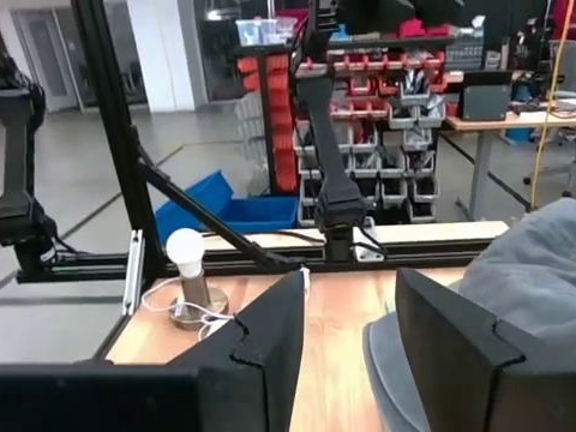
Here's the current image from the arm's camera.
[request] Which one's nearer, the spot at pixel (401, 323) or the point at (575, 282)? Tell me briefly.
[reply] Closer: the spot at pixel (401, 323)
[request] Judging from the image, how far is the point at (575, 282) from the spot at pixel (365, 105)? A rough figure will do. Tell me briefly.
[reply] 2154 mm or so.
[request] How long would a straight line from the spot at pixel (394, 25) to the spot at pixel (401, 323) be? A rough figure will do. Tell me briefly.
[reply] Just about 376 mm.
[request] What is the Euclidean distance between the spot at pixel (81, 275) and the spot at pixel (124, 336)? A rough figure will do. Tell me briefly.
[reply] Straight line: 237 mm.
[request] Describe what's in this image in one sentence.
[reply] A gripper's two dark fingers point over a wooden table with a small lamp with a white bulb and some grey fabric on it, with black robot arms and a frame behind and racks of red and grey parts bins in the background.
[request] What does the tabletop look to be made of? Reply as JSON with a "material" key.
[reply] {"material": "wood"}
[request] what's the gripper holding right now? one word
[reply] Nothing
